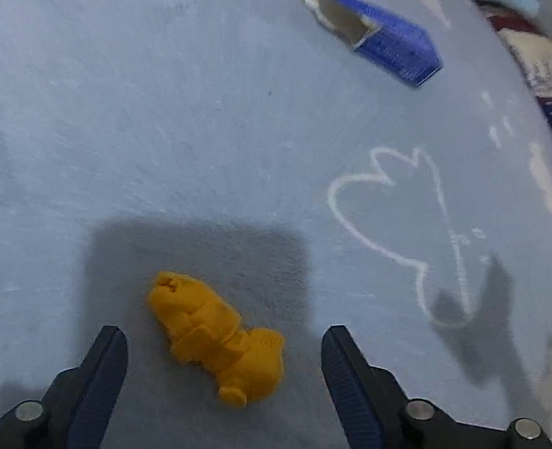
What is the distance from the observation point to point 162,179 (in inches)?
6.16

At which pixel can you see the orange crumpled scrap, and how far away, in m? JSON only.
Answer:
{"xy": [217, 339], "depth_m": 0.106}

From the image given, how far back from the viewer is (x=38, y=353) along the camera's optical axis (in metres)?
0.107

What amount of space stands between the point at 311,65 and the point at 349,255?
0.419 feet

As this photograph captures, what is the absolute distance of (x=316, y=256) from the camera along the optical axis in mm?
183

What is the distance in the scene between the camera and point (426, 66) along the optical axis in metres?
0.273

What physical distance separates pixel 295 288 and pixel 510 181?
0.315 metres

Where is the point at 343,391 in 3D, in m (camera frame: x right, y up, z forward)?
(0.018, -0.041, 0.090)

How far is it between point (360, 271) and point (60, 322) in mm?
142

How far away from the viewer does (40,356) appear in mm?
107

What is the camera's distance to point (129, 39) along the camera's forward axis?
0.577 ft

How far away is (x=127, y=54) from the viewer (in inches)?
6.77

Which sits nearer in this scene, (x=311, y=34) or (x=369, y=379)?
(x=369, y=379)

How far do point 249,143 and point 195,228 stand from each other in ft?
0.182

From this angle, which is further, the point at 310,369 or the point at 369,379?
the point at 310,369

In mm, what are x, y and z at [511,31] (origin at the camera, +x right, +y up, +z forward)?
(552, 432, 684)

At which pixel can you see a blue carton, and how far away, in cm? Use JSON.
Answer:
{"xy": [384, 41], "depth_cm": 25.7}

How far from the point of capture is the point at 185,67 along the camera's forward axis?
187 mm
